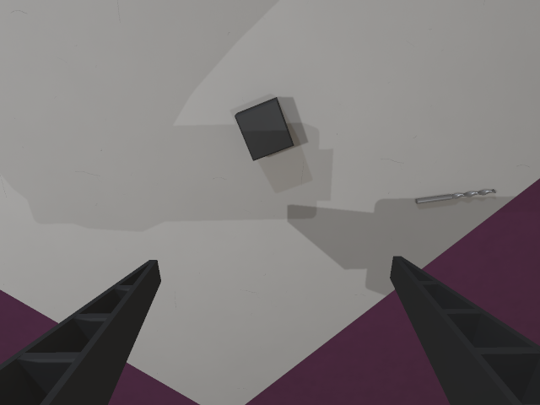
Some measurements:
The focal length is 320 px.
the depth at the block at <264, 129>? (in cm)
20.7 centimetres
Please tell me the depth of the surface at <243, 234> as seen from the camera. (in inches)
10.1 inches
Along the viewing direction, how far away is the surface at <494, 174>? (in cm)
23.9 centimetres
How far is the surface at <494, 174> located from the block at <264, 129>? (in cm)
17.8 centimetres
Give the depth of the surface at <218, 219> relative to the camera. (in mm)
252 millimetres
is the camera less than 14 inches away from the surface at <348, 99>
Yes
